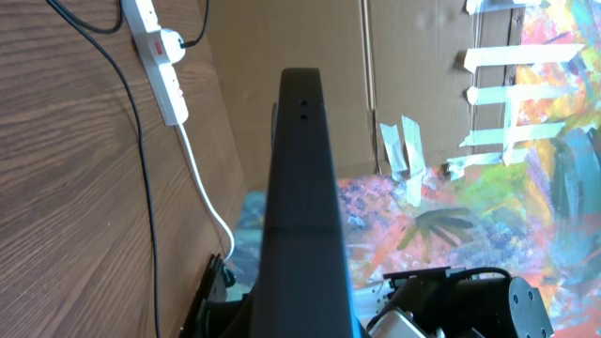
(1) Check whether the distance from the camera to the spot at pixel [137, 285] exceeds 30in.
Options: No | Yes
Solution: No
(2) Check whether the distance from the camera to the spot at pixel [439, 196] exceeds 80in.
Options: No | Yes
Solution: No
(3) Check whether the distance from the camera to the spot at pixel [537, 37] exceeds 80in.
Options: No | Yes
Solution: No
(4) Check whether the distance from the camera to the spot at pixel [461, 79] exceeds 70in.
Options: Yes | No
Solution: No
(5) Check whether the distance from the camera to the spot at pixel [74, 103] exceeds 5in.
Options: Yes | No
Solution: Yes
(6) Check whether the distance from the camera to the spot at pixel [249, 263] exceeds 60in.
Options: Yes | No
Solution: No
